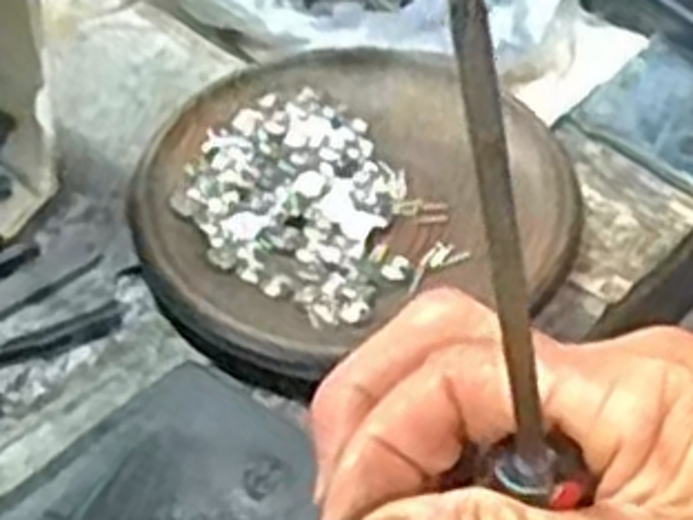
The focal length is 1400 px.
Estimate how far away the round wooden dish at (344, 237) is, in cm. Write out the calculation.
Edge pixels: (127, 217), (582, 217)
Physical size ≈ 12.0 cm
Size in the image = 582 - 127 = 455 px
Distance from the camera = focal length · physical size / size in the image = 1400 · 12.0 / 455 = 36.9 cm
